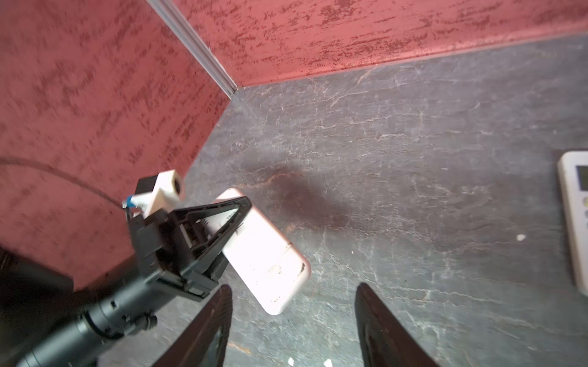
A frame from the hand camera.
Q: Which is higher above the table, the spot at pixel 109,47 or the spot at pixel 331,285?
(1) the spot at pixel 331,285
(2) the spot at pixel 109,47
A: (2)
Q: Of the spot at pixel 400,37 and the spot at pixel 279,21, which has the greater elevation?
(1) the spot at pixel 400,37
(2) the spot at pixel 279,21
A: (2)
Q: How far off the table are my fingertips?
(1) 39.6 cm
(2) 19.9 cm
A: (2)
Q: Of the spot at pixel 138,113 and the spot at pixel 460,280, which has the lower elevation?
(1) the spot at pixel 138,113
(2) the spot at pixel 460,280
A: (2)
